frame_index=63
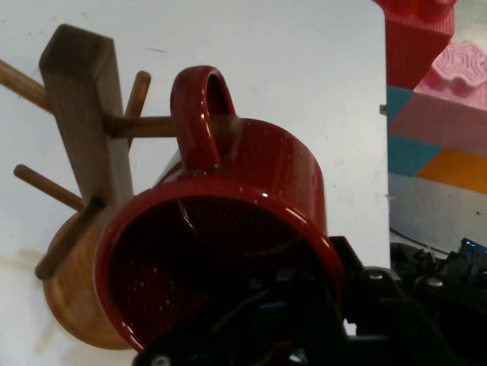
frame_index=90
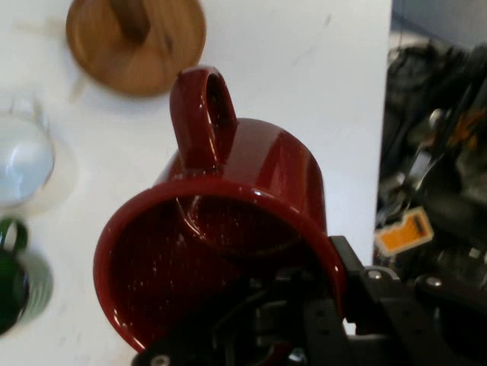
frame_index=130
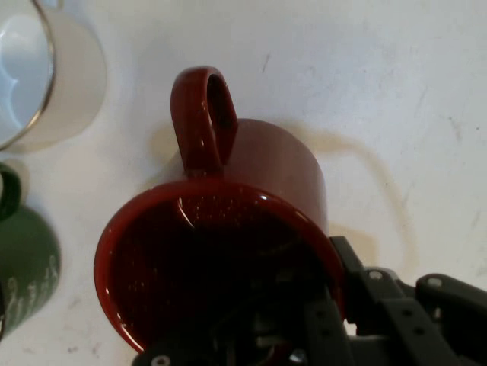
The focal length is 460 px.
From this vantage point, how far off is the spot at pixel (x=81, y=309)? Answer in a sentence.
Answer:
The camera is 307 mm from the spot at pixel (x=81, y=309).
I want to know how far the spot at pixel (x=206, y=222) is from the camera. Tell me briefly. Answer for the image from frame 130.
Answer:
Roughly 226 mm.
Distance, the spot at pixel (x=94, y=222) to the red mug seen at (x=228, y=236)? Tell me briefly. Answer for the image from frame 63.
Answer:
About 83 mm apart.
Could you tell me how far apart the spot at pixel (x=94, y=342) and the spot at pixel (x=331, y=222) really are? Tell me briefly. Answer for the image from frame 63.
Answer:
Estimated: 271 mm.
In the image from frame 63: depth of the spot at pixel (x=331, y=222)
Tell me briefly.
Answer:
Maybe 515 mm.
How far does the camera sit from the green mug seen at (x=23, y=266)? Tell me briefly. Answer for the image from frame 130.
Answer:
255 mm from the camera.
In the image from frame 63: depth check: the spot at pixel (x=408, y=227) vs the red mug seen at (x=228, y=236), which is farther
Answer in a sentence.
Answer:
I'd go with the spot at pixel (x=408, y=227).
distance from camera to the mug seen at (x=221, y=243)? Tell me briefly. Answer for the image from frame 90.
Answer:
Maybe 225 mm.
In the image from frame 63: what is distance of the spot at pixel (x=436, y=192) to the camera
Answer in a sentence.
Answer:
It's about 1233 mm away.
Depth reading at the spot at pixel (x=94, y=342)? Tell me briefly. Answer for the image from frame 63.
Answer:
About 415 mm.
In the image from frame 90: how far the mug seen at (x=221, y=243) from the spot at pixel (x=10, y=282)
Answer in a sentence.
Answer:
My estimate is 276 mm.
